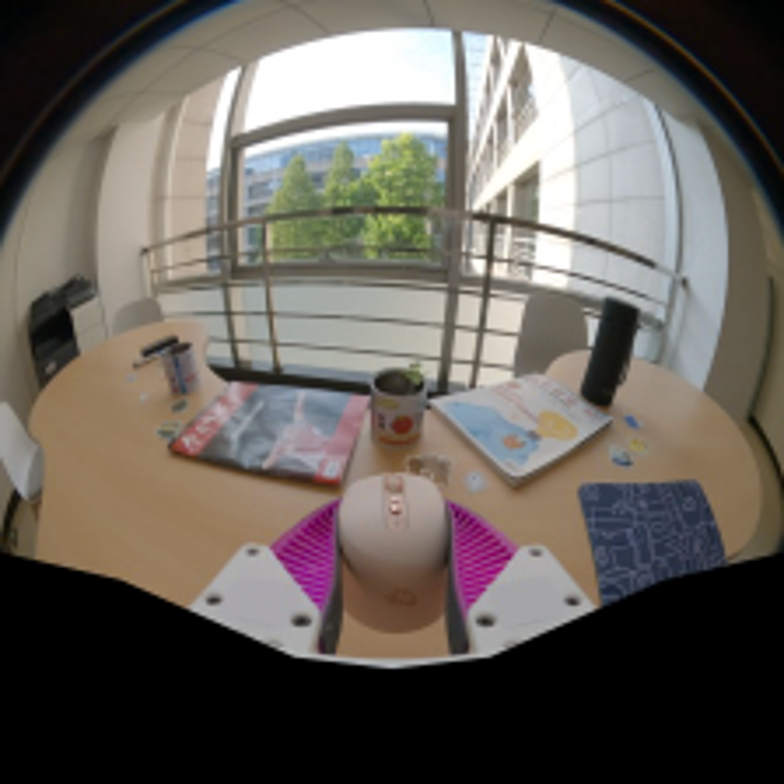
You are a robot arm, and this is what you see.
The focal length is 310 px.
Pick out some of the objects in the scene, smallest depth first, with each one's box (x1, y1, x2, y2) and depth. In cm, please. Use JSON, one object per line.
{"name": "small sticker", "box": [466, 472, 486, 494], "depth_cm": 35.8}
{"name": "small sticker", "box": [402, 455, 452, 486], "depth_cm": 38.1}
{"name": "small sticker", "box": [609, 444, 634, 466], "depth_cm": 39.1}
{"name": "small sticker", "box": [630, 438, 651, 455], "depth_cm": 40.2}
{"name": "small sticker", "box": [158, 420, 182, 441], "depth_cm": 41.0}
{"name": "red and black magazine", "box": [168, 382, 368, 483], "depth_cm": 41.7}
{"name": "black cylindrical speaker", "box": [581, 298, 640, 406], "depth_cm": 44.8}
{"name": "patterned pen cup", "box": [161, 343, 200, 396], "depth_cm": 47.8}
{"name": "white chair", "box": [514, 294, 588, 374], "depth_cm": 117.2}

